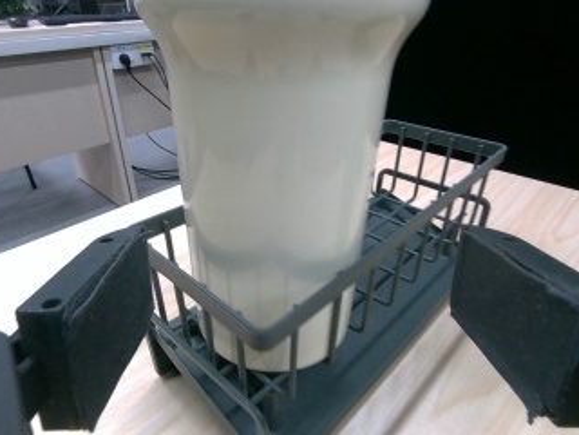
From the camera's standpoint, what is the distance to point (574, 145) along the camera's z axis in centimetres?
68.8

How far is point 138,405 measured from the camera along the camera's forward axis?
209 mm

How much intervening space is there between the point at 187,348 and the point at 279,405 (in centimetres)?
5.7

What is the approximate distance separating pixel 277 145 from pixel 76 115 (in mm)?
1500

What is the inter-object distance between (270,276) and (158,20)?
0.297 ft

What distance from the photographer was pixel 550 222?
15.39 inches

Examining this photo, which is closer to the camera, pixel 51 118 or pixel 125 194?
pixel 51 118

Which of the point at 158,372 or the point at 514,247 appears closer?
the point at 514,247

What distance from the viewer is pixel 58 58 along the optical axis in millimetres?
1259

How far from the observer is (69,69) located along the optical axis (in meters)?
1.294

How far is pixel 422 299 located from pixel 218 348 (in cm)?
14.9

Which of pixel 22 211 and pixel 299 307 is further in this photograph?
pixel 22 211

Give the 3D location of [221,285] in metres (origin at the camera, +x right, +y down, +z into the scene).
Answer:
(-0.026, 0.026, 0.151)

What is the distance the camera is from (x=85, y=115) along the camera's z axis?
1.388 meters

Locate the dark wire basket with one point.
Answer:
(395,263)

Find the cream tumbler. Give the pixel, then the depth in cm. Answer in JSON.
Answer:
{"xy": [277, 153], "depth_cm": 12.2}

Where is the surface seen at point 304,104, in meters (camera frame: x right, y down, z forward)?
(0.004, -0.033, 0.115)

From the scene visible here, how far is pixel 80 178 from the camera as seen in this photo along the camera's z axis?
2007 millimetres

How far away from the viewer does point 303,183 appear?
12.9 centimetres
